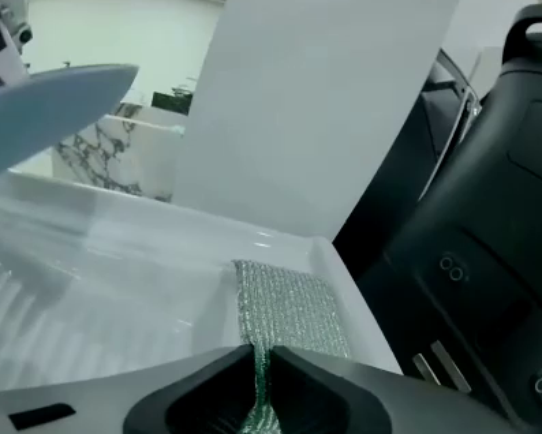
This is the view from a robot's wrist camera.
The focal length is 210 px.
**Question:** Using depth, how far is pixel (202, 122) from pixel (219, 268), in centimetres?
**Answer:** 15.3cm.

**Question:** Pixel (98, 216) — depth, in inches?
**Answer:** 6.2in.

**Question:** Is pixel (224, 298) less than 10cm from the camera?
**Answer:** Nope.

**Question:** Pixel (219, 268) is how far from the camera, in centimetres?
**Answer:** 17.3cm.

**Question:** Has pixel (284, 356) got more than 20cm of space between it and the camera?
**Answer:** Nope.

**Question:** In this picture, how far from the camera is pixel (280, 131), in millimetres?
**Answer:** 226mm.

